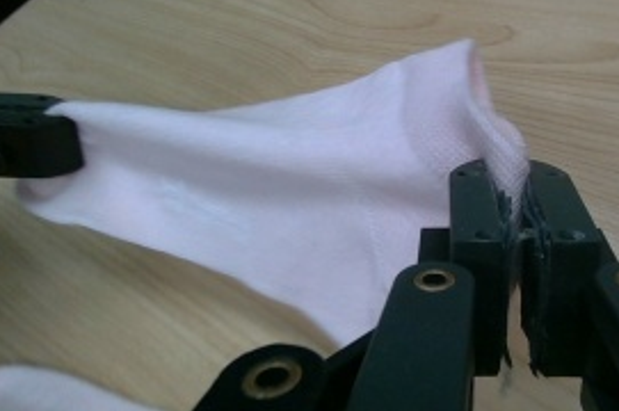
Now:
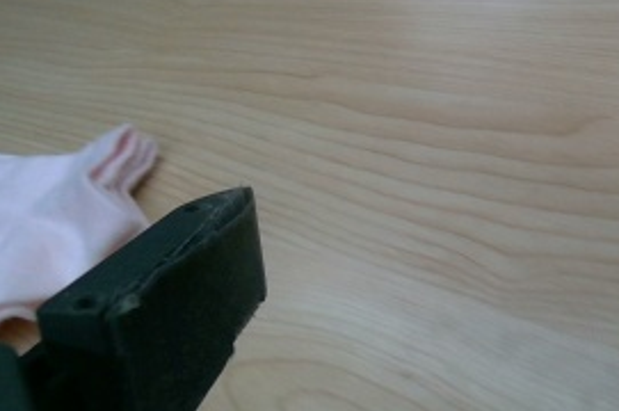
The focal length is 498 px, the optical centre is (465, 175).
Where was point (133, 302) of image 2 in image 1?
on the gripper
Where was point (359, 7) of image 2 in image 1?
[557, 110]
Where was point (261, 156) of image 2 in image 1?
out of view
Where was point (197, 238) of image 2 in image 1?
on the gripper
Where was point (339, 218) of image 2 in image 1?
out of view
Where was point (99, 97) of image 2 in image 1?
hidden
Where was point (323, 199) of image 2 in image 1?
out of view
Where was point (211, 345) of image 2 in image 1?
on the gripper
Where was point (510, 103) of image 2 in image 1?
out of view
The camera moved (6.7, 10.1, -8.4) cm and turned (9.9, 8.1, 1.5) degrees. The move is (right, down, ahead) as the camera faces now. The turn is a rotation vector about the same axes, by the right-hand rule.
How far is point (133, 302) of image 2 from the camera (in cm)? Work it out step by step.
Match in image 1: it moves with the camera, so can't triangulate
Estimated depth ≈ 5.6 cm
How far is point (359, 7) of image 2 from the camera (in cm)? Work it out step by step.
Match in image 1: (557, 110)
Lens distortion: small
Corrected for the turn = (557, 110) rotated by (-9.9, -8.1, -1.5) degrees = (484, 195)
Shift in y = 195 - 7 = 188 px
Pixels from centre = 195 - 175 = 20 px
Depth = (focal length · move down - pixels from centre · move ahead) / shift = (498 · 10.1 - 20 · (-8.4)) / 188 = (5029.8 - (-168)) / 188 = 5197.8 / 188 = 27.6 cm
